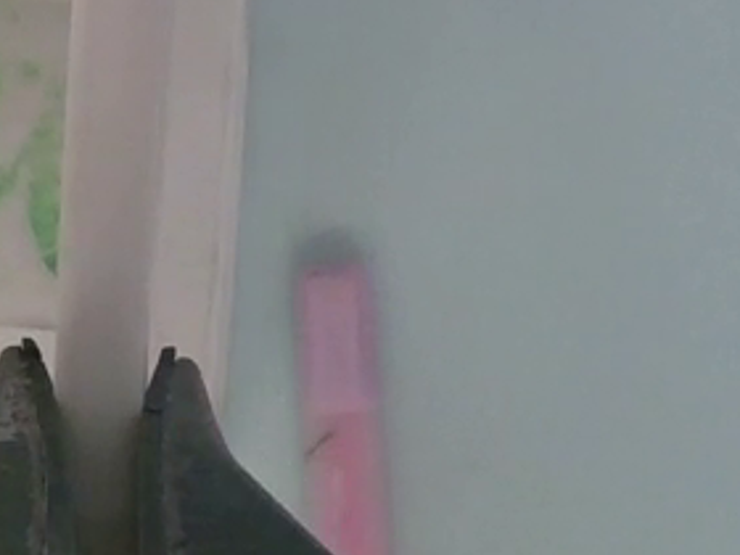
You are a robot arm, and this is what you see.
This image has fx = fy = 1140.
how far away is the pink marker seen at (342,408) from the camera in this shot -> 35.6 centimeters
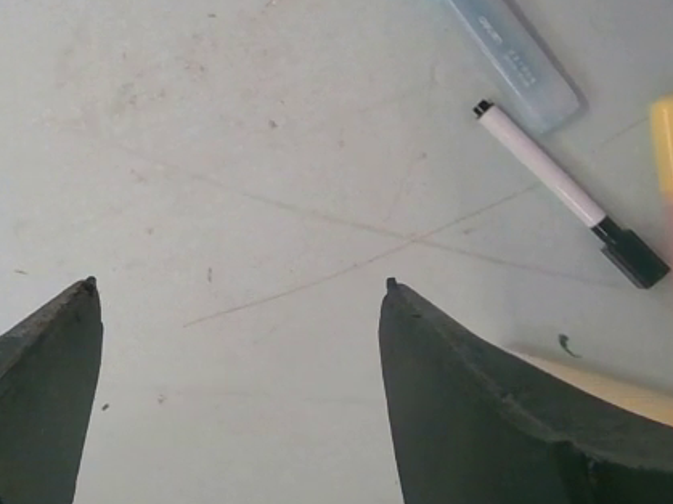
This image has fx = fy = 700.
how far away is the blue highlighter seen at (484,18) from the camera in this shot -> 30.2 centimeters
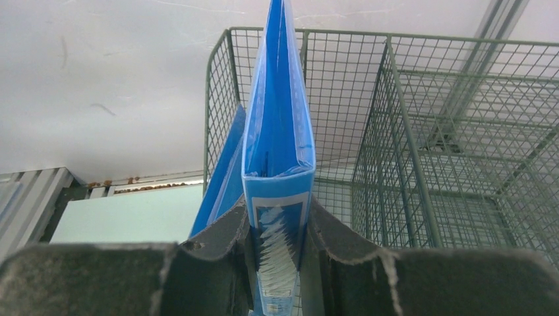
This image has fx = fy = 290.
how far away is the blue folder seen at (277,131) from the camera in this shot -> 8.5 centimeters
